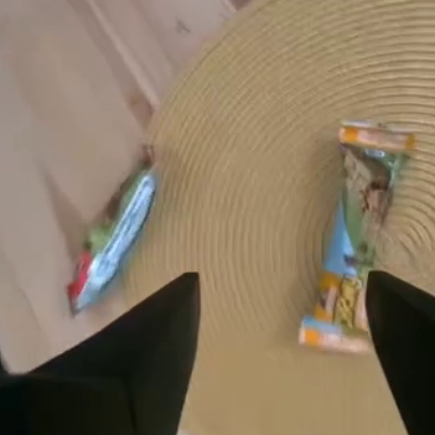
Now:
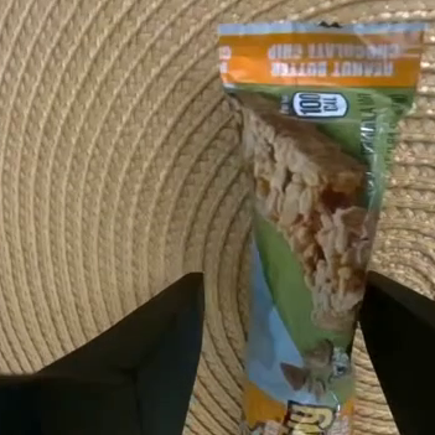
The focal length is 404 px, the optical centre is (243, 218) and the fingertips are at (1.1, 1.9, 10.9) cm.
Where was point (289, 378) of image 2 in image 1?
[345, 262]
